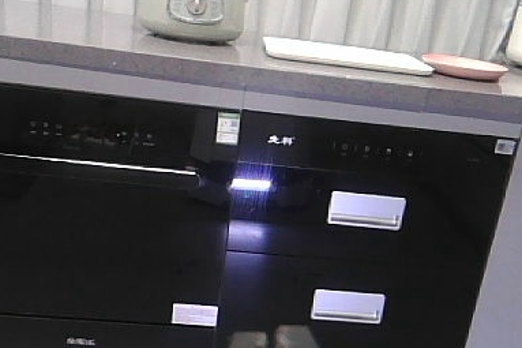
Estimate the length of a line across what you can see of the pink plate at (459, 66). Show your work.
Physical span ≈ 17.7 cm
Edges: (423, 60), (503, 74)
Apparent span = √((503 − 423)² + (74 − 60)²) = 81 px
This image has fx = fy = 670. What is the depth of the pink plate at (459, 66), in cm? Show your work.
Distance from the camera = focal length × physical span / apparent span = 670 × 17.7 / 81 = 146.4 cm
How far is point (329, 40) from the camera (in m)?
1.91
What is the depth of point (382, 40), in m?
1.92
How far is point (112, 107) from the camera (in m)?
1.32
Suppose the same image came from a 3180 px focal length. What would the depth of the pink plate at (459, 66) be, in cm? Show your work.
Distance from the camera = focal length × physical span / apparent span = 3180 × 17.7 / 81 = 694.9 cm
